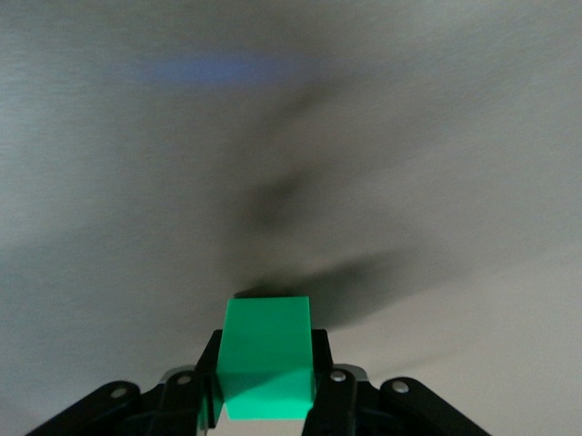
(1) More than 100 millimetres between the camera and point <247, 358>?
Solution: Yep
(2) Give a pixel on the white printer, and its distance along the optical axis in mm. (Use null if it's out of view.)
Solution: null
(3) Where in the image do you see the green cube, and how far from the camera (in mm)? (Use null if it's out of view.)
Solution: <268, 356>, 127 millimetres
